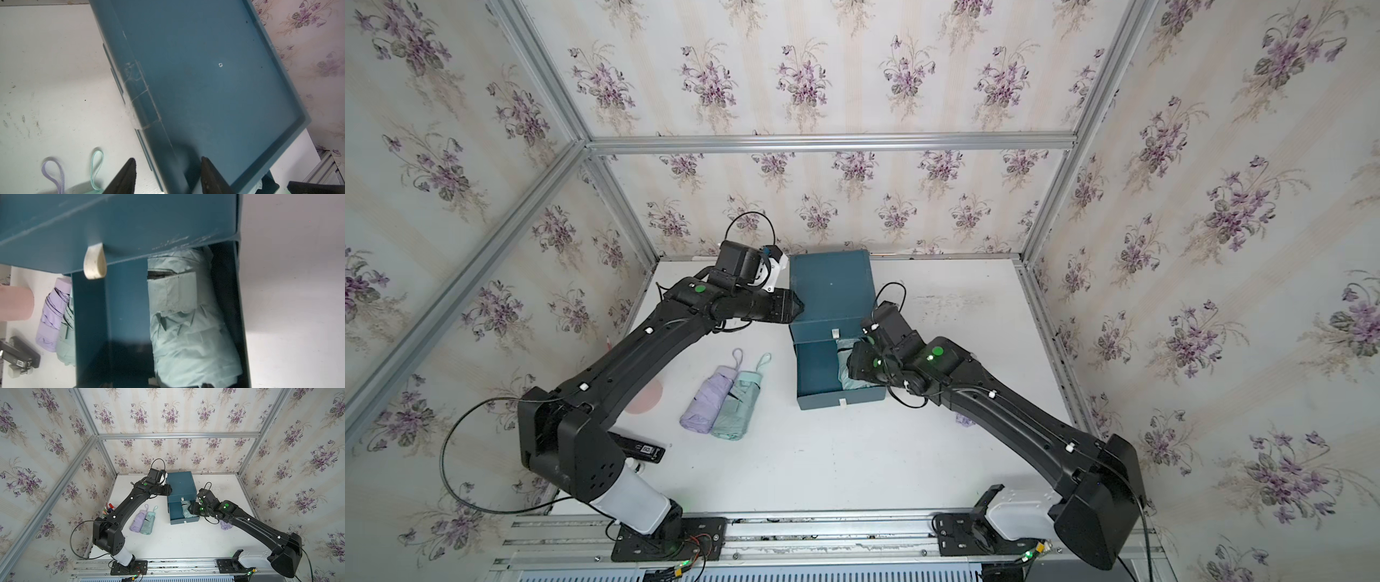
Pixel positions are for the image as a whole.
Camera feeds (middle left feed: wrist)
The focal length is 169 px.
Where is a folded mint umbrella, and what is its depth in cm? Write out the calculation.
Location: (189, 325)
Edges: (150, 326), (224, 317)
Size in pixels = √((224 − 150)² + (326 − 317)²) = 75 px
Physical size ≈ 6.7 cm
Depth = focal length × physical size / size in pixels = 169 × 6.7 / 75 = 15.1 cm
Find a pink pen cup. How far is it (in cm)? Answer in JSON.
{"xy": [5, 306], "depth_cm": 41.3}
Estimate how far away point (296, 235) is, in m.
0.216
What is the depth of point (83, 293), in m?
0.215
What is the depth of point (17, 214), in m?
0.101
